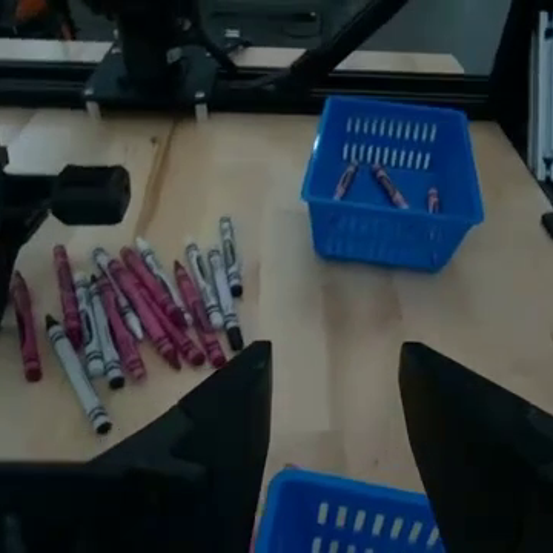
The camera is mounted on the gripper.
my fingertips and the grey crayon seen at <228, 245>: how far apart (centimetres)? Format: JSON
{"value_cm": 24.9}
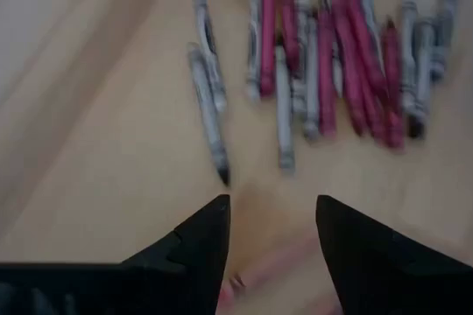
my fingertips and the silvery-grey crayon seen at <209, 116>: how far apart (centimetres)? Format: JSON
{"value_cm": 8.8}
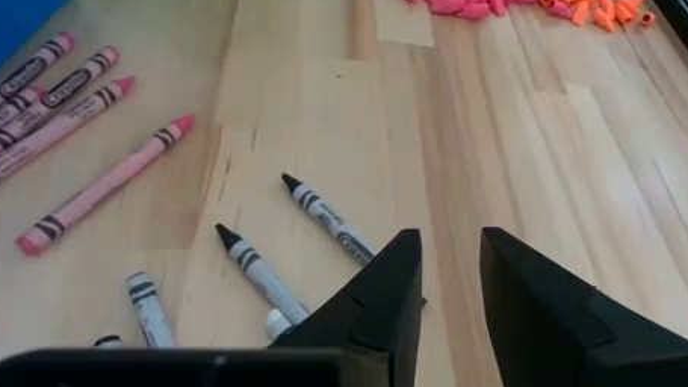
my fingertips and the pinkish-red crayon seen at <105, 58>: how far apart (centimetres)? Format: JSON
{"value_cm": 23.5}
